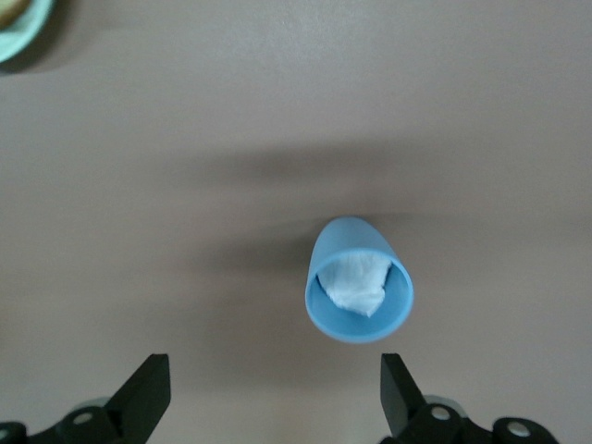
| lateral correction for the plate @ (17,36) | left |
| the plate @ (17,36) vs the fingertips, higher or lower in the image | higher |
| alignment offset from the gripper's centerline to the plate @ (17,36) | left 0.214 metres; up 0.202 metres |
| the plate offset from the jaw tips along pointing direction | 0.138 metres |
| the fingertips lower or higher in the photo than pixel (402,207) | lower |
